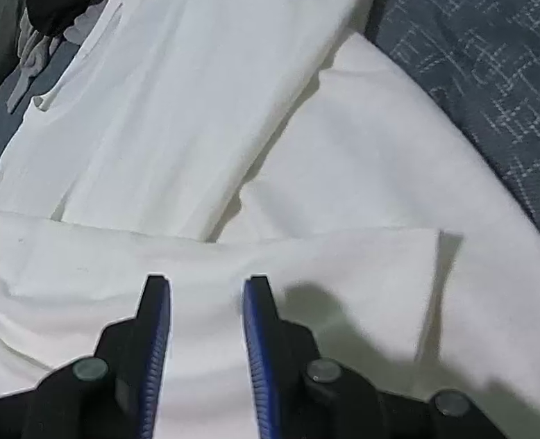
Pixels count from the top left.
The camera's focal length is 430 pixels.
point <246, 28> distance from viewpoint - 214 mm
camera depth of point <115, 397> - 78 mm
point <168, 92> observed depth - 245 mm
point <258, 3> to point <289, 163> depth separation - 50 mm
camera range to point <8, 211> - 361 mm
